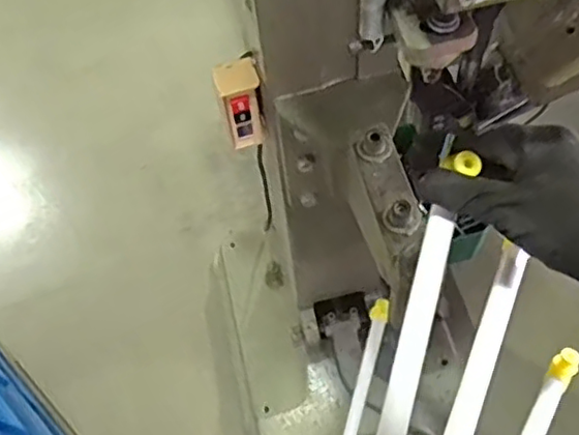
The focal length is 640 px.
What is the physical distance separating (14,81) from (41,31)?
0.602 feet

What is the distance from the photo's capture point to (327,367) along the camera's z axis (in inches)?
52.44

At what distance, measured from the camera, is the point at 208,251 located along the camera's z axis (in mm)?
1670

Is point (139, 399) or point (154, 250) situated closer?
point (139, 399)

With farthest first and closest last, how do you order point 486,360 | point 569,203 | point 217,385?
point 217,385 → point 486,360 → point 569,203

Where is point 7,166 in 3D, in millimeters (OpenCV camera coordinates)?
(-816, -148, 1874)

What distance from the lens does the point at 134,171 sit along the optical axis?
1766 millimetres

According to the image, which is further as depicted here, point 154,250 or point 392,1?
point 154,250

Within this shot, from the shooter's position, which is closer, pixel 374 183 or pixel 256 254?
pixel 374 183

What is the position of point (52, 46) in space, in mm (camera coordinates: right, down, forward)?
(-759, -547, 2069)

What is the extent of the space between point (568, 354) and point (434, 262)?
0.243 meters

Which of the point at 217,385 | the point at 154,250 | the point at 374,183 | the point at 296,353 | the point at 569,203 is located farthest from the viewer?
the point at 154,250

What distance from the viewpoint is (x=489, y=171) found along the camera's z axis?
38.5 cm

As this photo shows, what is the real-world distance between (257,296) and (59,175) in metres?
0.755

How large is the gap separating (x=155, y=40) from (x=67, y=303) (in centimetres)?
82.6

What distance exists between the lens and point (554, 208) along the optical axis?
1.155 ft

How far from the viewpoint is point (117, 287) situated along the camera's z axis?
1.736 meters

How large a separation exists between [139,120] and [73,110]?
277 millimetres

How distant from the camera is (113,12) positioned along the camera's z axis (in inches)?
81.04

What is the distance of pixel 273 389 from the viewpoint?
1.321m

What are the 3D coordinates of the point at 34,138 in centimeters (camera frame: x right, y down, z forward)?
(-76.0, -23.6, 192.9)

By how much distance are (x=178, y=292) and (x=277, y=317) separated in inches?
12.74

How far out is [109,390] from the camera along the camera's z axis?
4.657 feet
